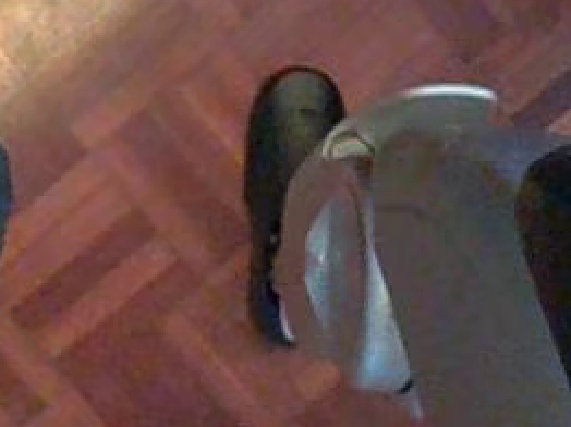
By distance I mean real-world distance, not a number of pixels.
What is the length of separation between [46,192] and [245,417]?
8.62 inches

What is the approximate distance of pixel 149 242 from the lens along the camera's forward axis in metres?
0.631

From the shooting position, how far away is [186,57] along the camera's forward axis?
2.014 ft

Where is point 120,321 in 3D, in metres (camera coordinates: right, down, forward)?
(-0.122, 0.078, 0.637)

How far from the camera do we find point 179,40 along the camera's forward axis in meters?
0.611

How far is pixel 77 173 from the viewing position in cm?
61.8

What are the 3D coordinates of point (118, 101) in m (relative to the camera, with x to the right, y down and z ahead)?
(-0.121, -0.080, 0.613)

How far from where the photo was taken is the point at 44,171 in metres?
0.615

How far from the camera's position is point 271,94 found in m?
0.611

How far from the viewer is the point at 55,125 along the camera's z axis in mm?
611

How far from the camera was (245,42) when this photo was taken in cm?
61.7

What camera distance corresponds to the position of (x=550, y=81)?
0.646 m

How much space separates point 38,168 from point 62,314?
0.108 meters

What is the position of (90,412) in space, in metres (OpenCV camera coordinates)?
(-0.145, 0.145, 0.644)
